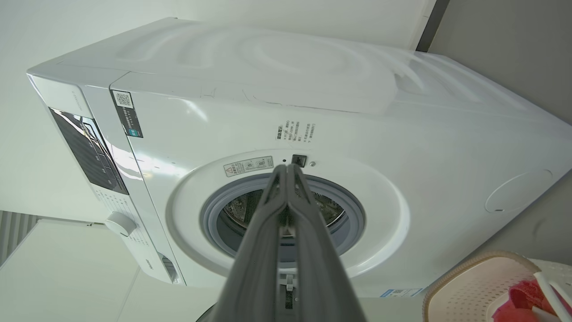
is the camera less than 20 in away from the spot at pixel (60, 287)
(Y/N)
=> N
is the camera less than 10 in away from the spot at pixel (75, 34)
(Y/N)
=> N
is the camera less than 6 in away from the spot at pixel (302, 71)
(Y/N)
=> N
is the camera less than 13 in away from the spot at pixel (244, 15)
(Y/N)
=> N
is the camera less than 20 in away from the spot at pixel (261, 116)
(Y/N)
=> Y
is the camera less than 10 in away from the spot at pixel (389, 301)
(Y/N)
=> N
